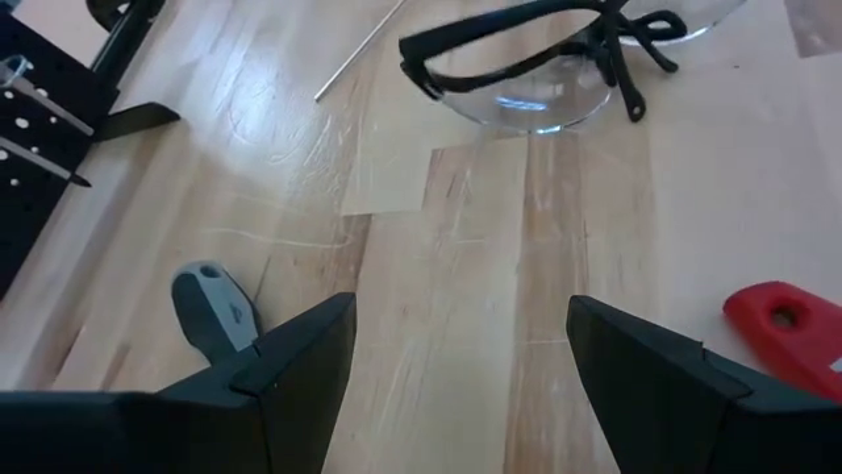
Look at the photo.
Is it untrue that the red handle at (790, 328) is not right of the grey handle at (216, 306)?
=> yes
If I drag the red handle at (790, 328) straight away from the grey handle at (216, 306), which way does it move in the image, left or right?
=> right
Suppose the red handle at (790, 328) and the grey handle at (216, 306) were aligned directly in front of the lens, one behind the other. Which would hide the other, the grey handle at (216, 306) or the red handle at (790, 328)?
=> the red handle
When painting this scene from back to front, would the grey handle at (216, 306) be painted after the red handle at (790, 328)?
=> no
